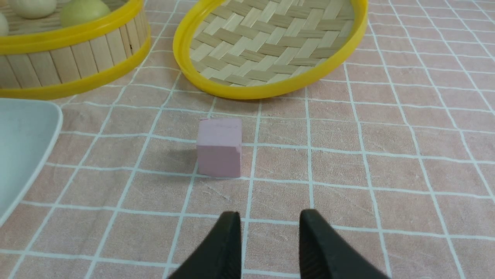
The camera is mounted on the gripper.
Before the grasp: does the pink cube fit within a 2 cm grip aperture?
nope
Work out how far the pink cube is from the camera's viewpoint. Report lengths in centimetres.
around 26.4 cm
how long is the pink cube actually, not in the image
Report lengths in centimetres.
around 4.7 cm
